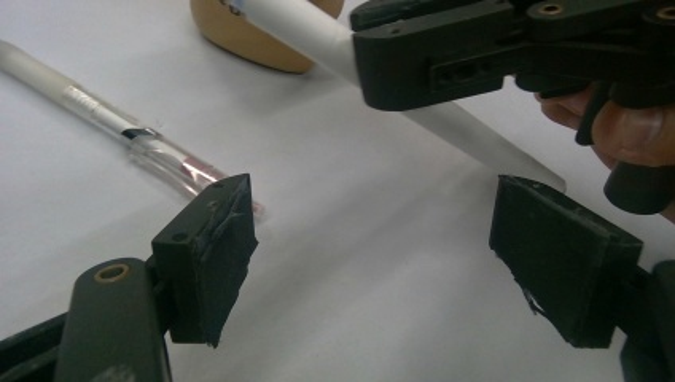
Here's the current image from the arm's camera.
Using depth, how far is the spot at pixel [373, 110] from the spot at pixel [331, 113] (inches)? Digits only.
1.1
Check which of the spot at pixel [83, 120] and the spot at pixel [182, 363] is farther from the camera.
spot at pixel [83, 120]
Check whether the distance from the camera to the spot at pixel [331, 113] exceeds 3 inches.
yes
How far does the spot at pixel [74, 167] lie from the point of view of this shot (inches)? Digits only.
5.4
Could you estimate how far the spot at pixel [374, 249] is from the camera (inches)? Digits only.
6.3
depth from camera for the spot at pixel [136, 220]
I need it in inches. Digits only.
5.3
